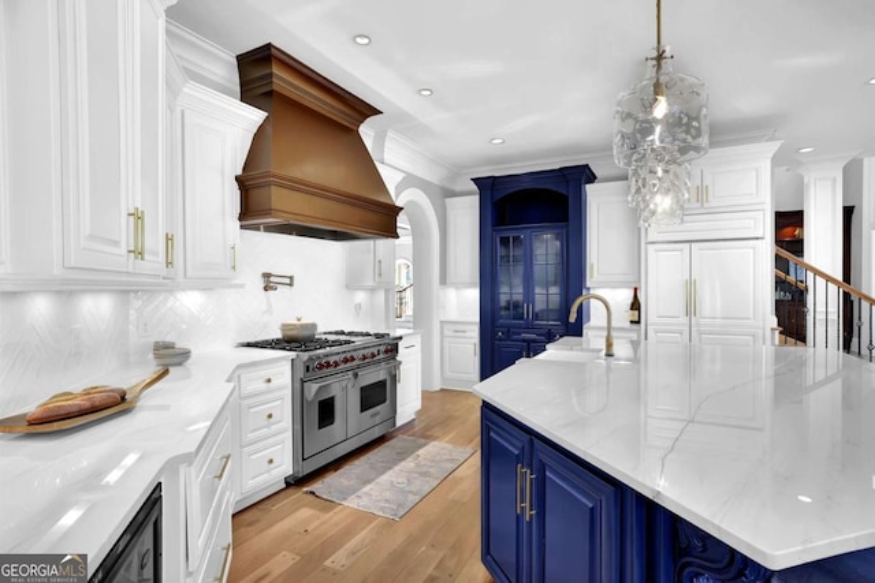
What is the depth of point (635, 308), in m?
5.105
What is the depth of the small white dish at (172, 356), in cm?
246.7
